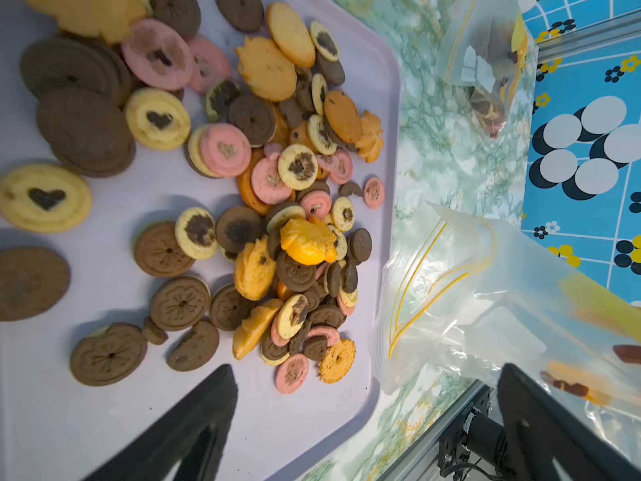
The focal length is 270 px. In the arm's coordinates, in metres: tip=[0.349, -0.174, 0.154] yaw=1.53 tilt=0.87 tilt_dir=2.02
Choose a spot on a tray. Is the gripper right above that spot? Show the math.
Tray: at (51, 425)
Where the gripper would land: (224, 291)
Error right in the picture ≈ -0.083 m
Error up in the picture ≈ -0.049 m
Picture right, in the arm's axes = (cos(yaw), sin(yaw)) = (cos(1.53), sin(1.53)) = (0.041, 0.999)
Picture up, in the arm's axes = (-sin(yaw), cos(yaw)) = (-0.999, 0.041)
Move = error right × picture right + error up × picture up = -0.083 × (0.041, 0.999) + (-0.049) × (-0.999, 0.041) = (0.046, -0.085) m
New position = tip + move = (0.349, -0.174) + (0.046, -0.085) = (0.395, -0.259) m
Length of the move = √(0.046² + (-0.085)²) = 0.097 m
Lined up (within 0.02 m)? 0.097 ≥ 0.02, so no
